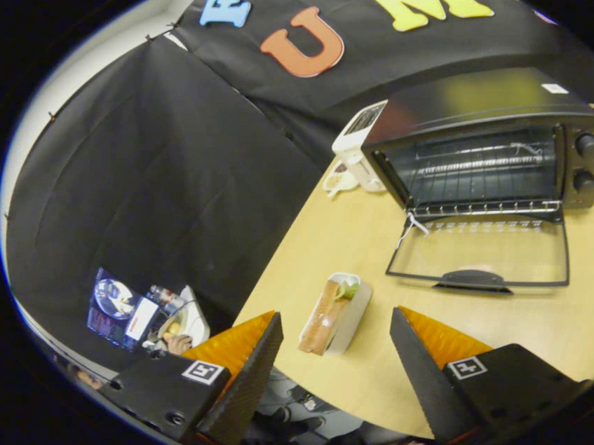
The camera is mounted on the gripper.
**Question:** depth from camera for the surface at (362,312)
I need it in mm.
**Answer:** 339 mm

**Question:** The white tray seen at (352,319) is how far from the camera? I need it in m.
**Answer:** 0.320 m

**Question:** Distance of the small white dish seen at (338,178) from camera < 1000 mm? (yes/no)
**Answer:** Yes

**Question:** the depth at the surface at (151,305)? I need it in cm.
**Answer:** 71.9 cm

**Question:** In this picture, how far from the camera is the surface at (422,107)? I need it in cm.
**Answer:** 28.4 cm

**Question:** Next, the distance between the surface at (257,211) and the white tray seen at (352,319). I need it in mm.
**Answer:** 778 mm

